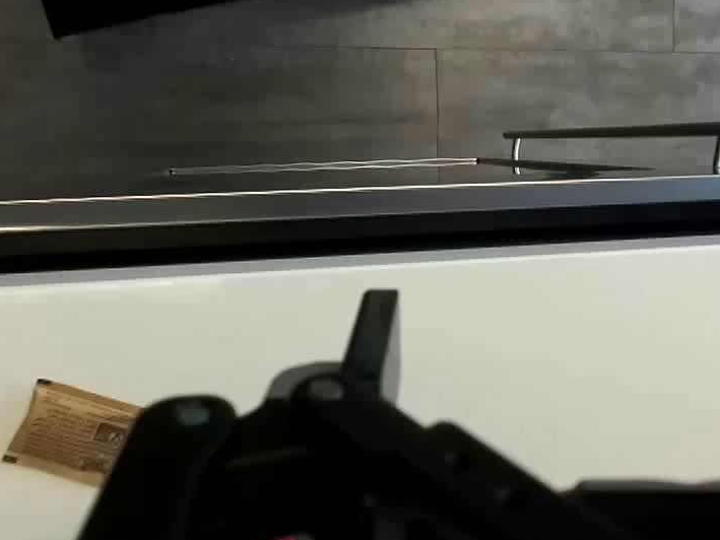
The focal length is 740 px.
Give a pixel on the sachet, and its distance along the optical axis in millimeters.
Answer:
(70, 434), 426 millimeters

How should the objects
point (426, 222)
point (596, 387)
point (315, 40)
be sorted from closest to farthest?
point (596, 387), point (426, 222), point (315, 40)

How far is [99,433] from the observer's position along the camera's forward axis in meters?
0.424

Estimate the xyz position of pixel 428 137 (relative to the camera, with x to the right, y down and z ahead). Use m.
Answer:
(0.123, -0.239, 1.331)

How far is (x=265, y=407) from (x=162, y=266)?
385 millimetres

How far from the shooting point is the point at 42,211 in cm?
48.3

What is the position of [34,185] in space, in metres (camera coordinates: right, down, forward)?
(-0.531, -0.142, 1.308)

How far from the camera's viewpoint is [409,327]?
17.71 inches

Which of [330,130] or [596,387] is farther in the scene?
[330,130]

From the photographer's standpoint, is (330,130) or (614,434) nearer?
(614,434)

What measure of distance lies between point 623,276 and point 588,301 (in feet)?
0.093

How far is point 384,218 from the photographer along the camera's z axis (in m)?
0.520

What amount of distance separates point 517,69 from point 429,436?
131.5cm

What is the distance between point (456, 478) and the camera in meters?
0.088

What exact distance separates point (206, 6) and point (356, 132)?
1.045 feet

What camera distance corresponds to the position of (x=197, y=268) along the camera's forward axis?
45.1 cm

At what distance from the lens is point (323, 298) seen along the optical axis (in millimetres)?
441

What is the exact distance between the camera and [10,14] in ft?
4.164
